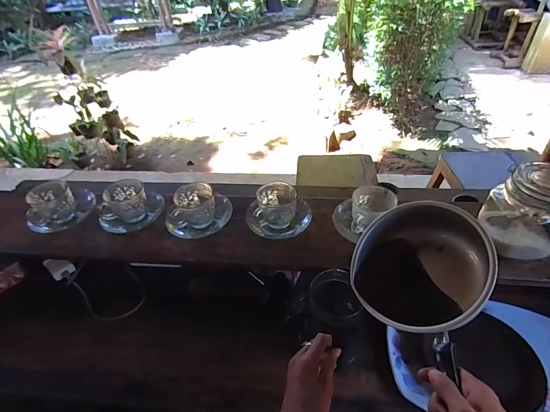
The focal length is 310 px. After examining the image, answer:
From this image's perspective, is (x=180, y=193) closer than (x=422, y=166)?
Yes

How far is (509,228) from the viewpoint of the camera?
572 millimetres

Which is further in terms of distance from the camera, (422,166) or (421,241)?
(422,166)

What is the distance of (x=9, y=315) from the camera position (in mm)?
713

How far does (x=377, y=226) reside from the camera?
521mm

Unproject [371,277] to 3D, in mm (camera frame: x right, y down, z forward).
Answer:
(154, 113, 499)

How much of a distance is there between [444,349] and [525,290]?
0.395 meters

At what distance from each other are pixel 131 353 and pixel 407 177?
2.229 metres

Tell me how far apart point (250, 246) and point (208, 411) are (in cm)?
29.2

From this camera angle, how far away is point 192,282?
723 millimetres

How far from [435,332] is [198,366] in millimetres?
431

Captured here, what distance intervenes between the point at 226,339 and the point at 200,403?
0.382 ft

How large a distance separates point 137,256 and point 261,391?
346mm

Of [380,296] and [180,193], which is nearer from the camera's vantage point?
[380,296]

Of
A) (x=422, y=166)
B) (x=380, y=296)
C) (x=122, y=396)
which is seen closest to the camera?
(x=380, y=296)

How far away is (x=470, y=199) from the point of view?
0.808 metres

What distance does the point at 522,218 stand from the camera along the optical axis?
56.2cm

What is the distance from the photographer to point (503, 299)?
2.174 feet

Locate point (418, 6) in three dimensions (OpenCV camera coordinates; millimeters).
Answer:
(1066, -1480, 2329)

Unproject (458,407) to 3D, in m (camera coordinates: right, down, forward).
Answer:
(0.175, 0.193, 0.300)

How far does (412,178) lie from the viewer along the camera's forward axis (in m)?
2.351

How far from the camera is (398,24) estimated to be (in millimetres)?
2407

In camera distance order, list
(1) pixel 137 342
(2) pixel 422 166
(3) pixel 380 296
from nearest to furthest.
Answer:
(3) pixel 380 296 < (1) pixel 137 342 < (2) pixel 422 166
